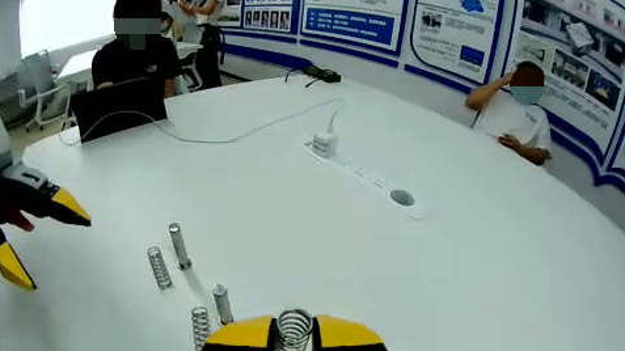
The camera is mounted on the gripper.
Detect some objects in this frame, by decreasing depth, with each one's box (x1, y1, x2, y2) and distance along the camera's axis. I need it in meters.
- black laptop: [71, 79, 168, 143]; 0.516 m
- white charger plug: [312, 111, 337, 158]; 0.479 m
- white power socket strip: [304, 140, 427, 220]; 0.404 m
- silver metal pin: [169, 223, 193, 270]; 0.271 m

